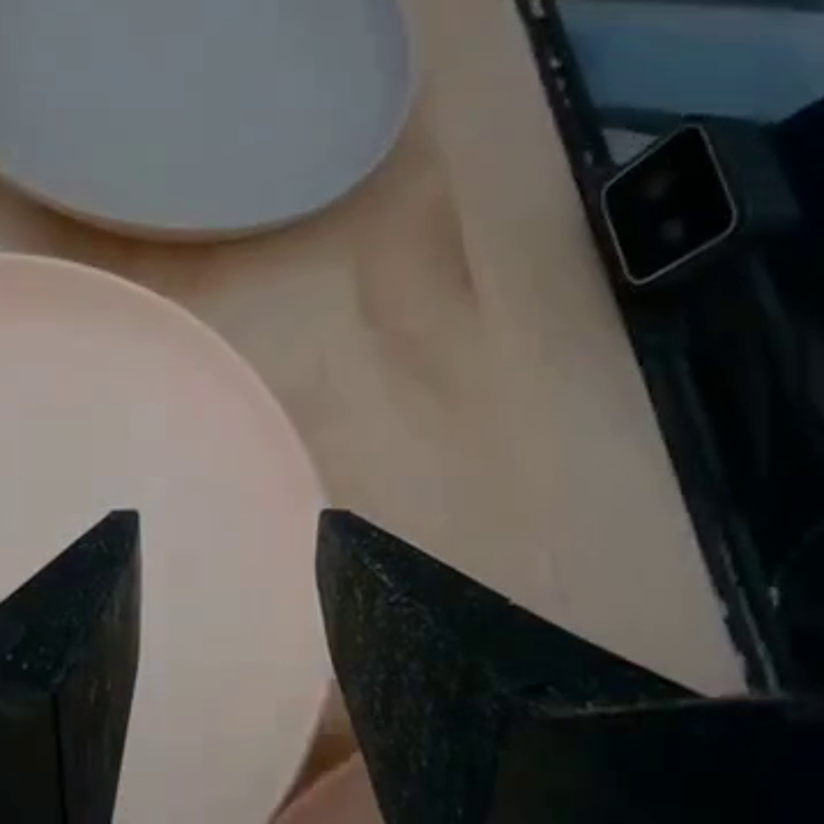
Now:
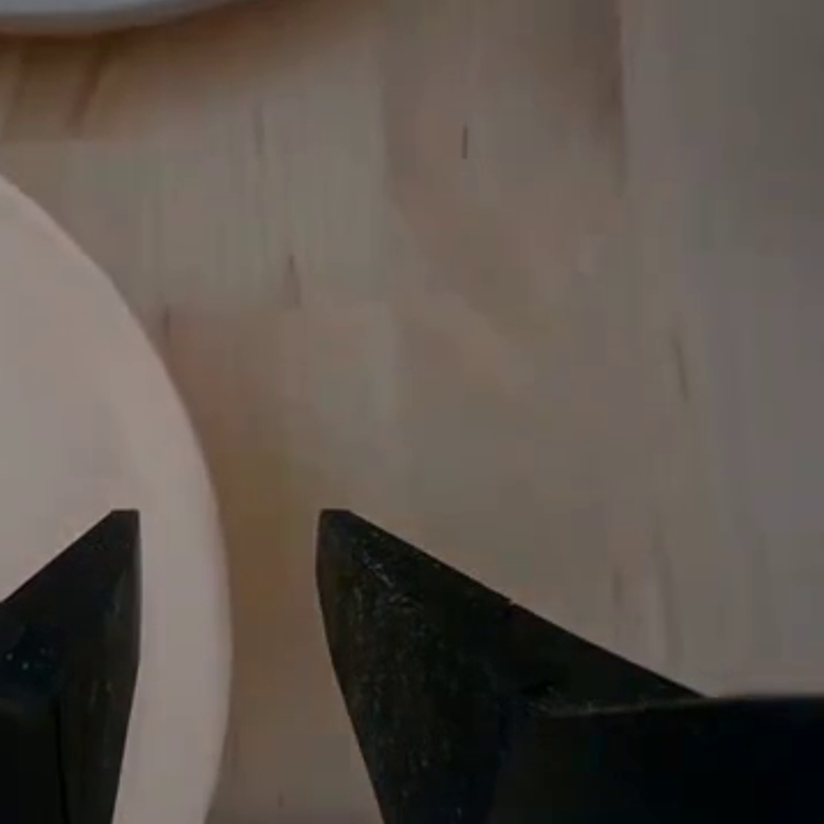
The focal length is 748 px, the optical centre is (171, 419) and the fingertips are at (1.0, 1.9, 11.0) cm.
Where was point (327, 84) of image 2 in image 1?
[323, 273]
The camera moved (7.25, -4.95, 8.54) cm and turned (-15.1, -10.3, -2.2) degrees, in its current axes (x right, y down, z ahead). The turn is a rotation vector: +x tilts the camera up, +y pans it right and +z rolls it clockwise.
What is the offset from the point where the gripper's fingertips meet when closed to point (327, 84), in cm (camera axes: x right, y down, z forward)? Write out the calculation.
In image 1: (323, 273)
Lens distortion: small
Corrected for the turn = (323, 273) rotated by (15.1, 10.3, 2.2) degrees = (504, 45)
Shift in x = 504 − 327 = 177 px
Pixels from centre = 504 − 171 = 333 px
Depth = (focal length × move right − pixels from centre × move ahead) / shift = (748 × 7.25 − 333 × 8.54) / 177 = (5423 − 2843.82) / 177 = 2579.18 / 177 = 14.6 cm
Right of the camera = (x − centre x) × depth / focal length = (327 − 171) × 14.6 / 748 = 3.0 cm
Down from the camera = (y − centre y) × depth / focal length = (84 − 419) × 14.6 / 748 = -6.5 cm
Offset = (right, down, depth) − fingertips = (3.0, -6.5, 14.6) − (1.0, 1.9, 11.0) = (2.0, -8.4, 3.6) cm
Between the fingers? no
